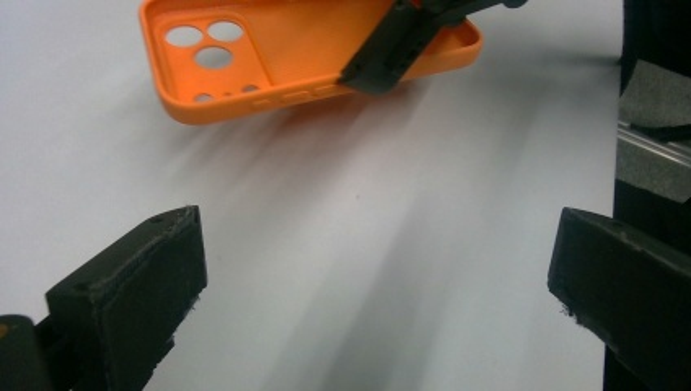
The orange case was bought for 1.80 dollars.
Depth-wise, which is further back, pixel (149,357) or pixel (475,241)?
Pixel (475,241)

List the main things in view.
phone case, white table, black grippers

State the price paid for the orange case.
1.80 dollars

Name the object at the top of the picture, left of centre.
It is an orange phone case.

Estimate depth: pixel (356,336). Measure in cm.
14.9 centimetres

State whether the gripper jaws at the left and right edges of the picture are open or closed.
open

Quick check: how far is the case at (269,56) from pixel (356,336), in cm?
13.1 centimetres

